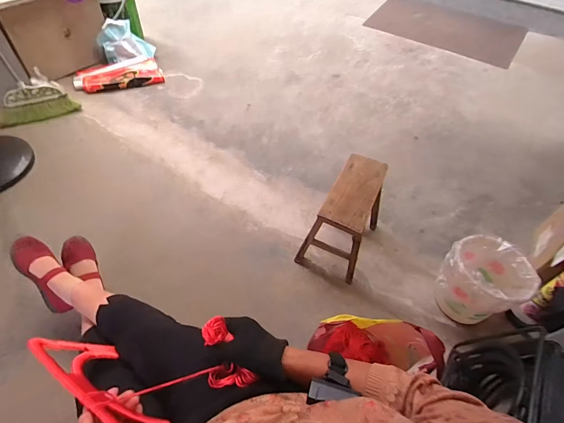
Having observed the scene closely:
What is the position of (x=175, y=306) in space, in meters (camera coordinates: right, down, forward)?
(-0.379, 0.341, 1.152)

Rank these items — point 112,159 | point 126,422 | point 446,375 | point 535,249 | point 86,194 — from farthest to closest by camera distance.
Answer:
point 112,159 → point 86,194 → point 535,249 → point 446,375 → point 126,422

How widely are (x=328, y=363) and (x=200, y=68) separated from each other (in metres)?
2.014

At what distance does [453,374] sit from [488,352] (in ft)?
0.502

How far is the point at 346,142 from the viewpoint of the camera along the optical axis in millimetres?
1538

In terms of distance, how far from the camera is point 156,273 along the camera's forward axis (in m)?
1.176

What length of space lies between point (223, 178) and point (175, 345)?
2.840 feet

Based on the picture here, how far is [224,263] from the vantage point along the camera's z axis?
119.9 centimetres

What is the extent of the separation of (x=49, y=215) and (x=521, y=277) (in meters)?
1.578

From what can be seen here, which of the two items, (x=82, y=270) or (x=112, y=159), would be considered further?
(x=112, y=159)

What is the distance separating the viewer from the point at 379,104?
176.6cm

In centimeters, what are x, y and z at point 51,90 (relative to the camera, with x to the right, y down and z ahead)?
(-115.0, -60.2, 160.7)

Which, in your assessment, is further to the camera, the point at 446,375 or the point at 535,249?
the point at 535,249

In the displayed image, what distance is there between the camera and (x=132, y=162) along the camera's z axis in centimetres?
143.7

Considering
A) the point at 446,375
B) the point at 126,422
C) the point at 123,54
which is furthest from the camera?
the point at 123,54

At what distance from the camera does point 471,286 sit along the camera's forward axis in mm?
880

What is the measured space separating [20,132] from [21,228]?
2.317 ft

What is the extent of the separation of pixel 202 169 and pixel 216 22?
165.1cm

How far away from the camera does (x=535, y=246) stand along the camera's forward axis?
1.102m

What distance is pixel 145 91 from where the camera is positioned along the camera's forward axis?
74.34 inches

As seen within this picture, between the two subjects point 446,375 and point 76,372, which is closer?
point 76,372

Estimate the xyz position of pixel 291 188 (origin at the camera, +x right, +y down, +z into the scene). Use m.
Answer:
(0.043, -0.101, 1.418)

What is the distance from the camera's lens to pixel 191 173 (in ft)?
4.639
